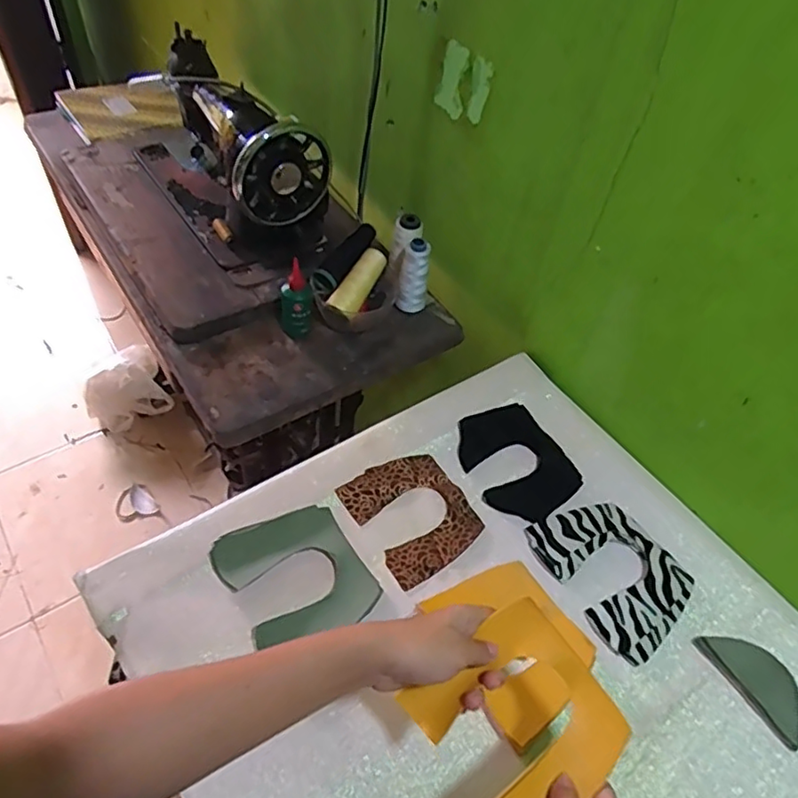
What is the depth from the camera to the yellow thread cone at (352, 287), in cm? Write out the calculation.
Opposite edges: (383, 252), (337, 311)
Real span parallel to the image plane ≈ 10.4 cm
Span in pixels = √((383 - 337)² + (311 - 252)²) = 75 px
Focal length ≈ 600 px
Distance from the camera = focal length × real span / span in pixels = 600 × 10.4 / 75 = 83.2 cm
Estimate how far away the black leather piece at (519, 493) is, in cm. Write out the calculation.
Opposite edges: (465, 417), (548, 516)
Real span parallel to the image plane ≈ 15.8 cm
Span in pixels = √((548 - 465)² + (516 - 417)²) = 129 px
Distance from the camera = focal length × real span / span in pixels = 600 × 15.8 / 129 = 73.5 cm
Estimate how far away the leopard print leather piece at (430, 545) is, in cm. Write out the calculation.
Opposite edges: (377, 465), (448, 566)
Real span parallel to the image plane ≈ 13.8 cm
Span in pixels = √((448 - 377)² + (566 - 465)²) = 123 px
Distance from the camera = focal length × real span / span in pixels = 600 × 13.8 / 123 = 67.3 cm
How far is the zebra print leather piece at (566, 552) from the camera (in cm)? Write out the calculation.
Opposite edges: (529, 524), (652, 656)
Real span parallel to the image plane ≈ 19.6 cm
Span in pixels = √((652 - 529)² + (656 - 524)²) = 180 px
Distance from the camera = focal length × real span / span in pixels = 600 × 19.6 / 180 = 65.3 cm
